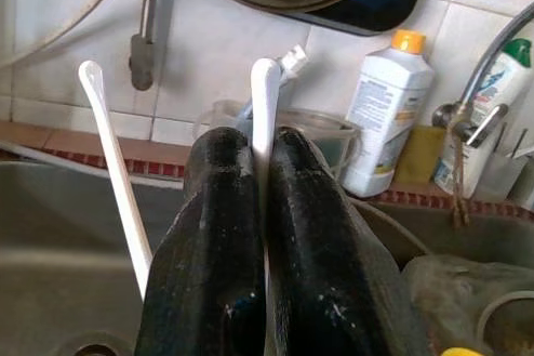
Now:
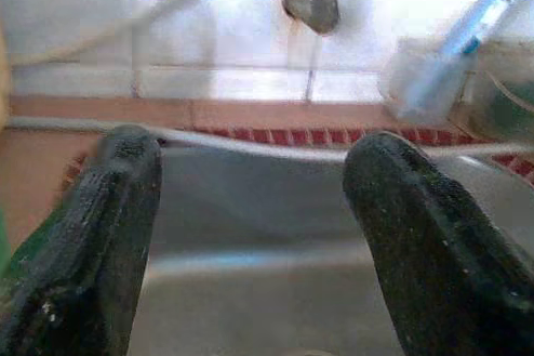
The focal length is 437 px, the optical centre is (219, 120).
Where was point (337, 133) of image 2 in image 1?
[154, 166]
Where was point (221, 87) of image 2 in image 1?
[80, 121]
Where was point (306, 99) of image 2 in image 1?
[148, 139]
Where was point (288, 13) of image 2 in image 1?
[132, 73]
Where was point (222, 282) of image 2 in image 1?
[52, 274]
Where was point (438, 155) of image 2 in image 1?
hidden
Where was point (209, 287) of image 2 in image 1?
[40, 276]
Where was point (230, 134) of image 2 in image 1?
[69, 156]
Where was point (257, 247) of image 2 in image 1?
[89, 250]
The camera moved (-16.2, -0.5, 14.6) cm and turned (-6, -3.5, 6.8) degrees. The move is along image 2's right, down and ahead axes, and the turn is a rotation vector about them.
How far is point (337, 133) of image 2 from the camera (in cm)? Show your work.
Same point in image 1: (154, 166)
Lens distortion: small
With the camera's turn undone = (154, 166) rotated by (6, 3.5, -6.8) degrees = (184, 126)
Disparity in x = 184 - 337 = -153 px
Pixels from centre = 184 - 219 = -35 px
Depth = (focal length * move right - pixels from centre * move ahead) / disparity = (437 * (-16.2) - (-35) * 14.6) / (-153) = (-7079.4 - (-511)) / (-153) = -6568.4 / (-153) = 42.9 cm
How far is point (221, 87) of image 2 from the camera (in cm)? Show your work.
Same point in image 1: (80, 121)
Lens distortion: small
With the camera's turn undone = (80, 121) rotated by (6, 3.5, -6.8) degrees = (107, 90)
Disparity in x = 107 - 221 = -114 px
Pixels from centre = 107 - 219 = -112 px
Depth = (focal length * move right - pixels from centre * move ahead) / disparity = (437 * (-16.2) - (-112) * 14.6) / (-114) = (-7079.4 - (-1635.2)) / (-114) = -5444.2 / (-114) = 47.8 cm
